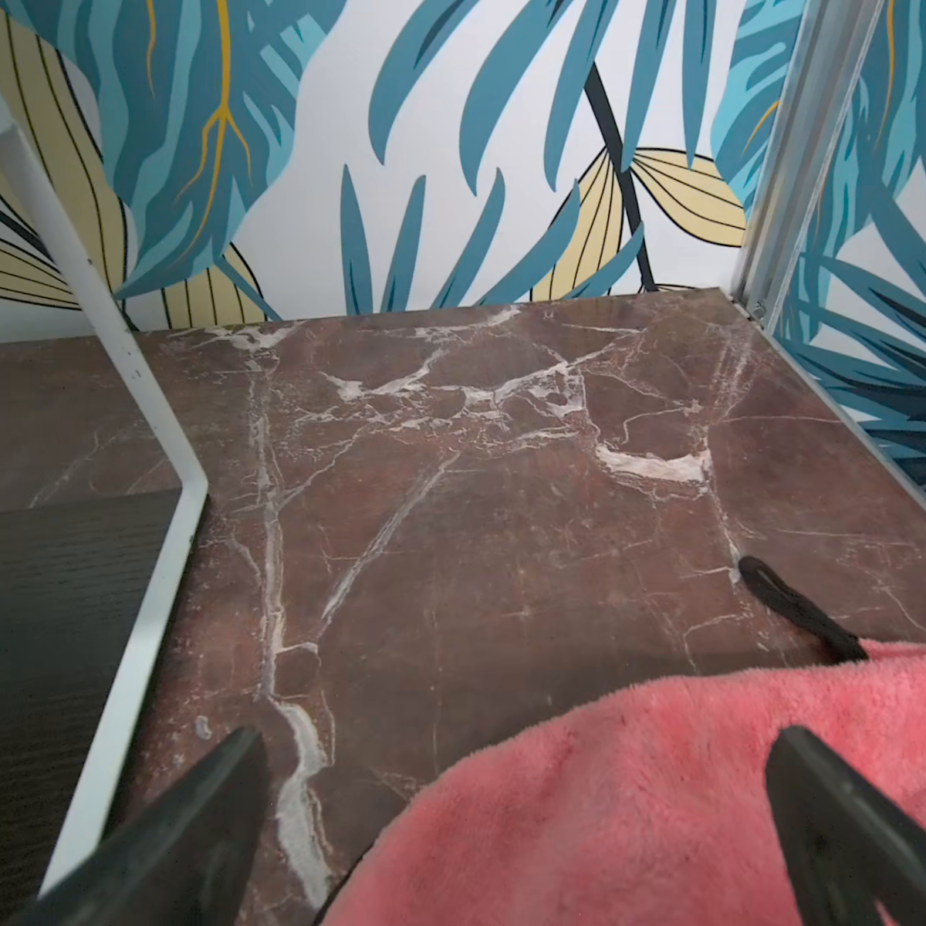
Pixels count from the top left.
Prompt: Please say distance from gripper finger tip until the fluffy pink cloth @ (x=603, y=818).
Response: 7.8 centimetres

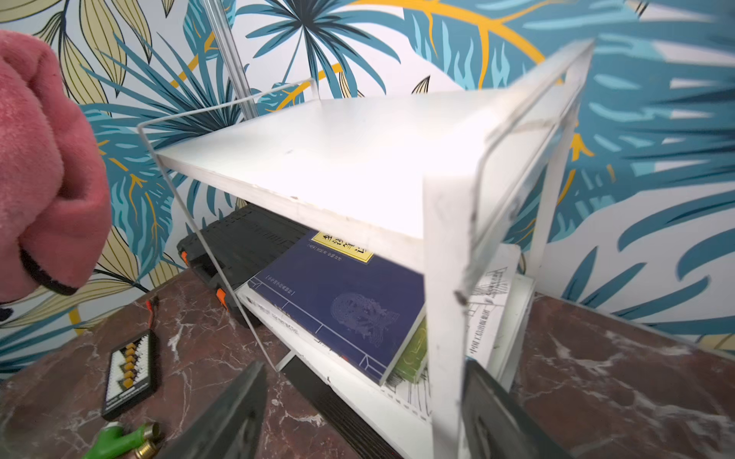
Prompt: Please say distance from gripper finger tip until the fluffy pink cloth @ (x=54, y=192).
Response: 20.4 centimetres

